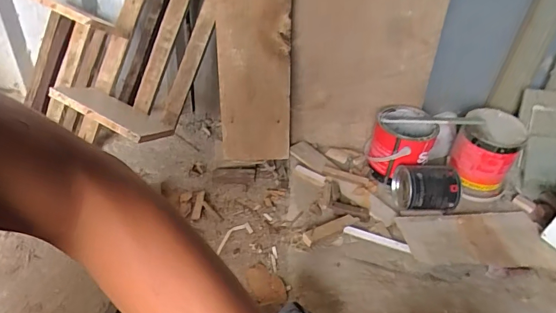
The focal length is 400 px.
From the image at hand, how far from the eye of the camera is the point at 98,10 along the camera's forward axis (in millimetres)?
1108

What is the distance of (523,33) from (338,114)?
1.692 ft

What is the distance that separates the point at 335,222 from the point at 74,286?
0.561 meters

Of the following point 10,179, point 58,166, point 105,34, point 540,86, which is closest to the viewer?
point 10,179

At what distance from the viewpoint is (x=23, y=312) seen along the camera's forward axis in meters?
0.763

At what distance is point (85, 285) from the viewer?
809 mm

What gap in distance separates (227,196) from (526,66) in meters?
0.874

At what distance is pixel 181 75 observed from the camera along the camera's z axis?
1.024m

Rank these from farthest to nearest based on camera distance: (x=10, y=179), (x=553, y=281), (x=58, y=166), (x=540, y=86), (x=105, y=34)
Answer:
1. (x=540, y=86)
2. (x=105, y=34)
3. (x=553, y=281)
4. (x=58, y=166)
5. (x=10, y=179)

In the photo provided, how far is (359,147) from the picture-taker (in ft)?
3.804

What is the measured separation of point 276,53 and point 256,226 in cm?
43.2

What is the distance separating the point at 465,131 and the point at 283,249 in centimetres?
54.2

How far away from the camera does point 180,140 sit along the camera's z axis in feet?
4.012

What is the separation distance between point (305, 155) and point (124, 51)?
1.805ft

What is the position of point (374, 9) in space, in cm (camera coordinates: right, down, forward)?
(24.1, -36.5, 100.4)

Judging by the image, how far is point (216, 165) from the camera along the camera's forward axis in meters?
1.106

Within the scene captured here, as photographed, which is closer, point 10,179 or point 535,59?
point 10,179

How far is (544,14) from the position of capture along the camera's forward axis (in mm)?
1004

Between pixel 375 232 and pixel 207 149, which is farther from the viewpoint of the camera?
pixel 207 149

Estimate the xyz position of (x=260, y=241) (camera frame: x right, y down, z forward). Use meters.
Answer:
(-0.042, 0.199, 0.937)

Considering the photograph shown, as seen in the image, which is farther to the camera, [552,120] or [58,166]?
[552,120]

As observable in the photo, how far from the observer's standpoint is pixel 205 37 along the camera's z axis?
3.286 feet

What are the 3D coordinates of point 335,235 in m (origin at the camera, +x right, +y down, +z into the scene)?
(0.128, 0.177, 0.902)
